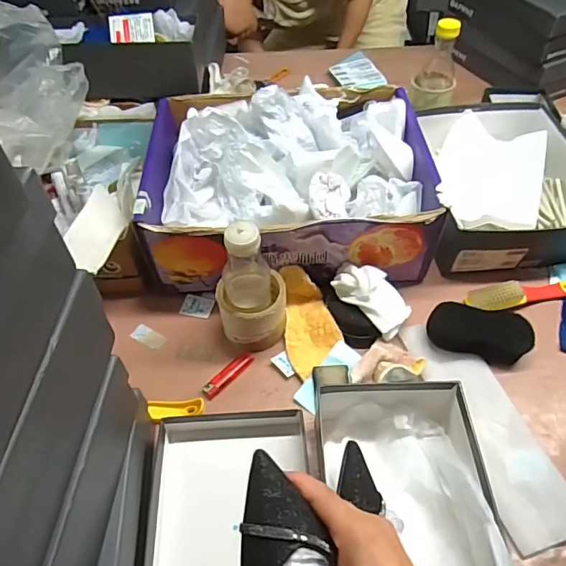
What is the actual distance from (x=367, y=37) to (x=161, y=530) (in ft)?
4.53

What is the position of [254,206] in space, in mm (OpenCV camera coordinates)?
(-42, -113, 700)

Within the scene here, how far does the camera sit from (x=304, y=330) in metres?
0.65

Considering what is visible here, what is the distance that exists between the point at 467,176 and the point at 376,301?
34.1cm

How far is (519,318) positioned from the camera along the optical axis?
0.63 meters

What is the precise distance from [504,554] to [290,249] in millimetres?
404

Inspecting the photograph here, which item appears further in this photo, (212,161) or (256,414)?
(212,161)

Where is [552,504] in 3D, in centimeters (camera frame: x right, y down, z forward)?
(28.6, 23.5, 50.3)

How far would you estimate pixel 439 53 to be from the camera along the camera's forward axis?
2.854ft

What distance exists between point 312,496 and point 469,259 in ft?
1.53

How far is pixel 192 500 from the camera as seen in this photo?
20.69 inches

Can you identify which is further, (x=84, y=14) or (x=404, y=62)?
(x=404, y=62)

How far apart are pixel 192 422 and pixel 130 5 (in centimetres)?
78.8

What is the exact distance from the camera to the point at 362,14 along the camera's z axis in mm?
1304

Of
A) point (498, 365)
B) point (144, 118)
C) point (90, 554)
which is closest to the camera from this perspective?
point (90, 554)

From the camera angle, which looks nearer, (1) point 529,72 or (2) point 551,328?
(2) point 551,328

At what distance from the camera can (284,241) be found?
625 mm

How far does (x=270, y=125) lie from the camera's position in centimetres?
73.3

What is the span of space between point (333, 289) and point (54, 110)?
0.52 metres

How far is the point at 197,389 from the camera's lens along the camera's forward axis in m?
0.61

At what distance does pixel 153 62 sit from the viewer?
2.787ft

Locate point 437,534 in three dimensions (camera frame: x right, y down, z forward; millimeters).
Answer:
(159, 258, 486)

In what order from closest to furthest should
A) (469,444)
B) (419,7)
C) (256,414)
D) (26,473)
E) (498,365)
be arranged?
(26,473)
(469,444)
(256,414)
(498,365)
(419,7)
